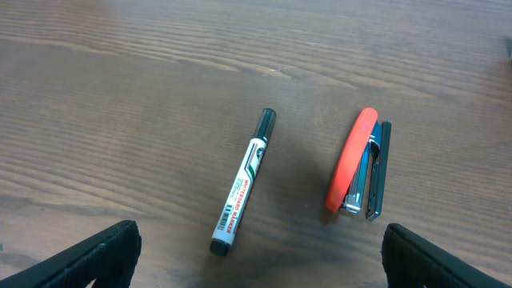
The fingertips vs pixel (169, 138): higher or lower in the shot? Lower
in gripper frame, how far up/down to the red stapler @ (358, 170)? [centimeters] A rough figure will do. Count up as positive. -4
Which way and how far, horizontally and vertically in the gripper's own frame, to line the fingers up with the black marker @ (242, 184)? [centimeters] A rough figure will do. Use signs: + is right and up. (-1, -5)
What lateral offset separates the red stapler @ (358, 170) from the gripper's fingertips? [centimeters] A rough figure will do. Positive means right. +8
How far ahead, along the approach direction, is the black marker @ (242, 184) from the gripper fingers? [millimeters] 103
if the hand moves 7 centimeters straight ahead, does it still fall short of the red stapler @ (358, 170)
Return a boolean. True
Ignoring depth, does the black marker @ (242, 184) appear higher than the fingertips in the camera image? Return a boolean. True
